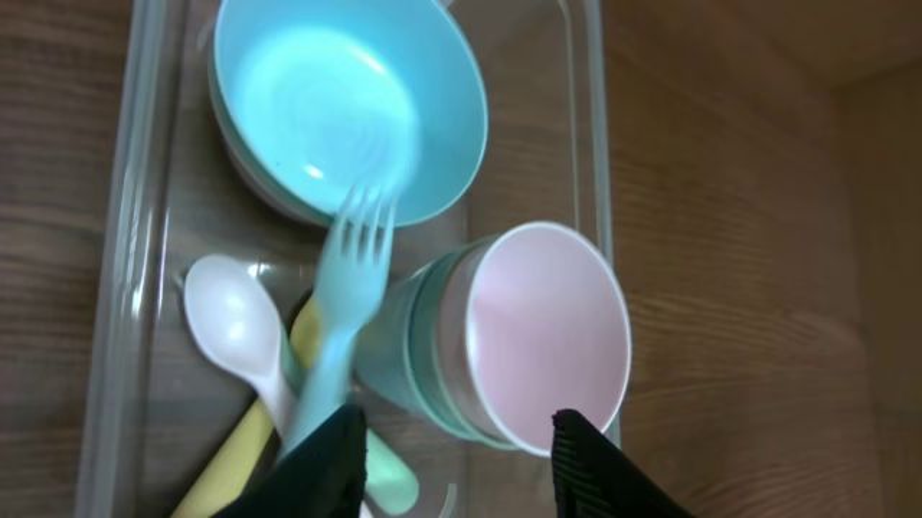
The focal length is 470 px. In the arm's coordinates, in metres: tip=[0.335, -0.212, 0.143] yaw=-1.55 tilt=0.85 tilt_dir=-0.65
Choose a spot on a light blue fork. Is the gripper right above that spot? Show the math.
Light blue fork: at (353, 266)
Going straight down, the gripper lands at: (279, 379)
Offset right in the image ≈ 0.015 m
Offset up in the image ≈ 0.047 m
Image right, in the arm's axes = (cos(yaw), sin(yaw)) = (cos(-1.55), sin(-1.55)) = (0.021, -1.000)
Image up, in the arm's axes = (-sin(yaw), cos(yaw)) = (1.000, 0.021)
Move = offset right × image right + offset up × image up = 0.015 × (0.021, -1.000) + 0.047 × (1.000, 0.021) = (0.047, -0.014) m
New position = tip + move = (0.335, -0.212) + (0.047, -0.014) = (0.382, -0.226) m
Length of the move = √(0.047² + (-0.014)²) = 0.049 m
Lined up (within 0.02 m)? 0.049 ≥ 0.02, so no
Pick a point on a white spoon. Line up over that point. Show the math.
White spoon: at (232, 315)
Going straight down, the gripper lands at: (279, 379)
Offset right in the image ≈ -0.020 m
Offset up in the image ≈ 0.026 m
Image right, in the arm's axes = (cos(yaw), sin(yaw)) = (cos(-1.55), sin(-1.55)) = (0.021, -1.000)
Image up, in the arm's axes = (-sin(yaw), cos(yaw)) = (1.000, 0.021)
Move = offset right × image right + offset up × image up = -0.020 × (0.021, -1.000) + 0.026 × (1.000, 0.021) = (0.026, 0.021) m
New position = tip + move = (0.335, -0.212) + (0.026, 0.021) = (0.361, -0.191) m
Length of the move = √(0.026² + 0.021²) = 0.033 m
Lined up to begin with (within 0.02 m)? 0.033 ≥ 0.02, so no
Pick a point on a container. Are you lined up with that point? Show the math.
Container: at (167, 403)
Going straight down, the gripper lands at: (279, 379)
Offset right in the image ≈ -0.039 m
Offset up in the image ≈ -0.010 m
Image right, in the arm's axes = (cos(yaw), sin(yaw)) = (cos(-1.55), sin(-1.55)) = (0.021, -1.000)
Image up, in the arm's axes = (-sin(yaw), cos(yaw)) = (1.000, 0.021)
Move = offset right × image right + offset up × image up = -0.039 × (0.021, -1.000) + (-0.010) × (1.000, 0.021) = (-0.011, 0.039) m
New position = tip + move = (0.335, -0.212) + (-0.011, 0.039) = (0.324, -0.173) m
Length of the move = √((-0.011)² + 0.039²) = 0.041 m
Lined up (within 0.02 m)? 0.041 ≥ 0.02, so no
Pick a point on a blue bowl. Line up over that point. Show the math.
Blue bowl: at (350, 84)
Going straight down, the gripper lands at: (279, 379)
Offset right in the image ≈ 0.022 m
Offset up in the image ≈ 0.145 m
Image right, in the arm's axes = (cos(yaw), sin(yaw)) = (cos(-1.55), sin(-1.55)) = (0.021, -1.000)
Image up, in the arm's axes = (-sin(yaw), cos(yaw)) = (1.000, 0.021)
Move = offset right × image right + offset up × image up = 0.022 × (0.021, -1.000) + 0.145 × (1.000, 0.021) = (0.145, -0.019) m
New position = tip + move = (0.335, -0.212) + (0.145, -0.019) = (0.480, -0.231) m
Length of the move = √(0.145² + (-0.019)²) = 0.146 m
Lined up to begin with (within 0.02 m)? 0.146 ≥ 0.02, so no
